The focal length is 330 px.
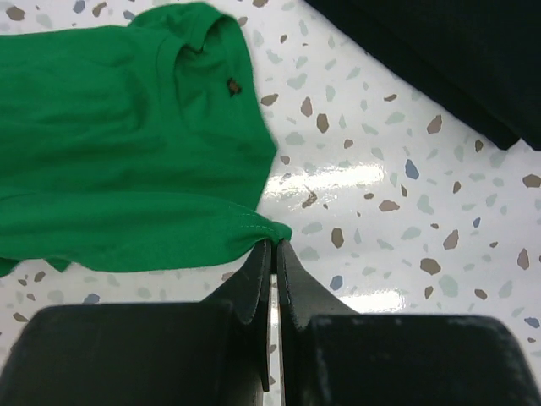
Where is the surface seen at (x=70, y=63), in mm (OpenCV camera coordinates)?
(-194, -135, 308)

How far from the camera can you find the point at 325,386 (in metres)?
0.03

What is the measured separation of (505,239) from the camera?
33.3 cm

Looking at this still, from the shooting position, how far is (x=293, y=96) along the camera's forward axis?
1.132 feet

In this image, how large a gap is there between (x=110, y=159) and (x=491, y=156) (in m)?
0.38

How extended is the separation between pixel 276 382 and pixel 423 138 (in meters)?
0.29

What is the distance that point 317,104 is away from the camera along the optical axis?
34.4 centimetres

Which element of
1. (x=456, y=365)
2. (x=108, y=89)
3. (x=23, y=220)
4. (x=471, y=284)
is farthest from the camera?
(x=471, y=284)

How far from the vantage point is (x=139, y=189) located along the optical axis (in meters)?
0.31

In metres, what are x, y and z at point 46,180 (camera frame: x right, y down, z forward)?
(-0.207, -0.025, 0.295)

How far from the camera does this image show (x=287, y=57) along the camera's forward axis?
0.35 meters

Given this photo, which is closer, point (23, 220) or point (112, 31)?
point (23, 220)

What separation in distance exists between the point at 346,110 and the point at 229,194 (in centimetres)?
14.8

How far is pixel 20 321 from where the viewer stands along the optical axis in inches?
13.55

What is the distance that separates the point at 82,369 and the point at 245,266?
7.9 cm

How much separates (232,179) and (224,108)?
0.07 meters

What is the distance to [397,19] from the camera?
30.1 cm

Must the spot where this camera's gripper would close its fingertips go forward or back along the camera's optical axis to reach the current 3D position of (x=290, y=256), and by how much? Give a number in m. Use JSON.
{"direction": "back", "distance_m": 0.029}

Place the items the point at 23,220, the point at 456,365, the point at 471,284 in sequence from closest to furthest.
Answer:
the point at 456,365 < the point at 23,220 < the point at 471,284

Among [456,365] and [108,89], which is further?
[108,89]

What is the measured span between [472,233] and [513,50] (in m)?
0.17

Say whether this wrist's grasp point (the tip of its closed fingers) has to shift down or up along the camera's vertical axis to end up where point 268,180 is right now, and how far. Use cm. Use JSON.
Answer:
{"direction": "up", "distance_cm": 4.6}

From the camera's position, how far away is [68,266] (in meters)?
0.34

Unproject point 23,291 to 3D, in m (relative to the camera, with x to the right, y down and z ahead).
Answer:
(-0.267, 0.087, 0.345)

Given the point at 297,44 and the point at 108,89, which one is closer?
the point at 108,89

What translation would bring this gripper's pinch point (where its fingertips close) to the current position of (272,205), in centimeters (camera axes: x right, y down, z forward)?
(-0.3, -2.0, 19.2)

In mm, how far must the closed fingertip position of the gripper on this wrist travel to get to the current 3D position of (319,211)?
196
